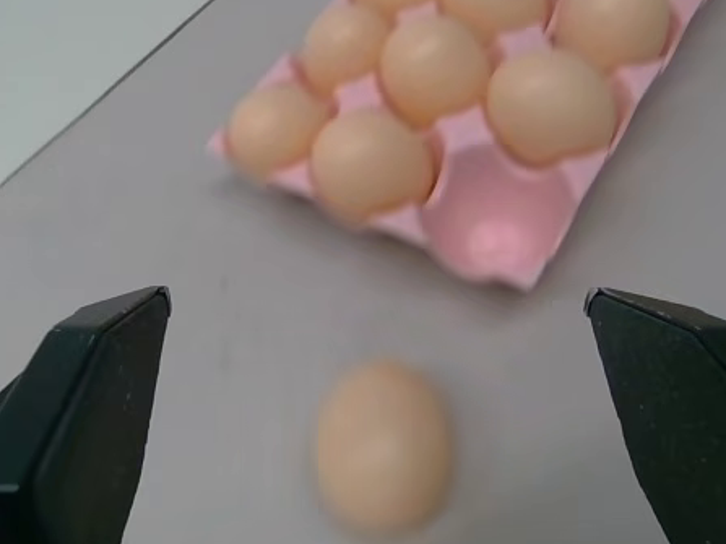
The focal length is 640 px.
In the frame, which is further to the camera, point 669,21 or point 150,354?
point 669,21

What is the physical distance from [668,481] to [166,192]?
23.2 centimetres

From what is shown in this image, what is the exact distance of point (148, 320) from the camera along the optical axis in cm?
9.3

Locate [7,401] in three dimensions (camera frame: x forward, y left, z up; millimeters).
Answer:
(65, 38, -14)

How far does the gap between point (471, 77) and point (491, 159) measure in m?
0.033

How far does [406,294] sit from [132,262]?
0.365ft

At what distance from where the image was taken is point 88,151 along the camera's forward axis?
0.969 ft

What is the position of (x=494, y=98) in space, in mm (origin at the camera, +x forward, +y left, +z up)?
(216, -43, 58)

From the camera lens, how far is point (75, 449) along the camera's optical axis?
64 mm

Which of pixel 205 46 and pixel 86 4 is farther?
pixel 86 4

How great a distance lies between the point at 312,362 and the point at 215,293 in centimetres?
5.0

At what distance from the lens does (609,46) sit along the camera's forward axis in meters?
0.228

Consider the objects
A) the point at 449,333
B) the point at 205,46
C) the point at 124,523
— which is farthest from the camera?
the point at 205,46

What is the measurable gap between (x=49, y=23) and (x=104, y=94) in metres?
0.092

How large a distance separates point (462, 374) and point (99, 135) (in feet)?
0.687

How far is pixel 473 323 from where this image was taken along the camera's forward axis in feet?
0.702

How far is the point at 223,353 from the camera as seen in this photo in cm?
21.9

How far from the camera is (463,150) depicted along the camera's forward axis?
220 mm

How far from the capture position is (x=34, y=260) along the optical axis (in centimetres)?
26.1

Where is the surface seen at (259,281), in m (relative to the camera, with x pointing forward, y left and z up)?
(0.236, 0.039, -0.004)

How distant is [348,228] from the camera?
0.807ft

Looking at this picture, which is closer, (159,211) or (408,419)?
(408,419)

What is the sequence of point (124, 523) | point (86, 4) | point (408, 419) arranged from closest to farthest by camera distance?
1. point (124, 523)
2. point (408, 419)
3. point (86, 4)
